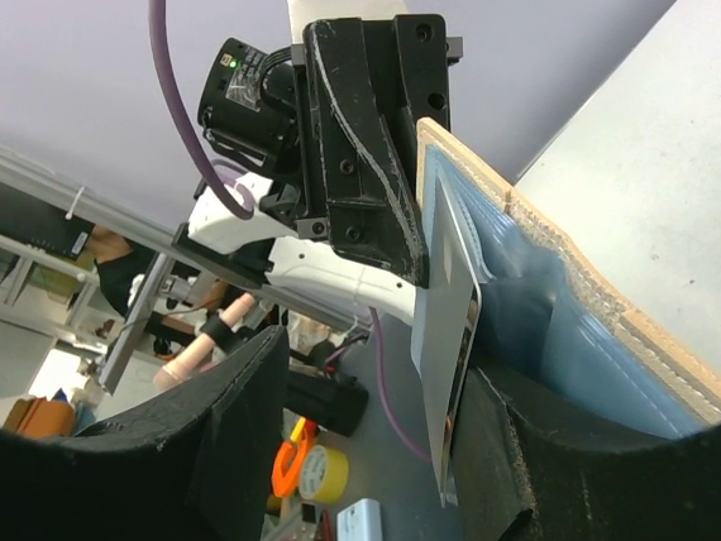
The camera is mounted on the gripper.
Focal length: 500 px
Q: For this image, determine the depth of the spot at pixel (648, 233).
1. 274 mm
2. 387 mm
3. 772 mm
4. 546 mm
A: 4
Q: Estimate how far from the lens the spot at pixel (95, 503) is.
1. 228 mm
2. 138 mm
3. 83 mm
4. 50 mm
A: 4
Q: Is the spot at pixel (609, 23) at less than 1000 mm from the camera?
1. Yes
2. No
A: 1
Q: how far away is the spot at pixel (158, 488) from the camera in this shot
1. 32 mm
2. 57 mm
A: 2
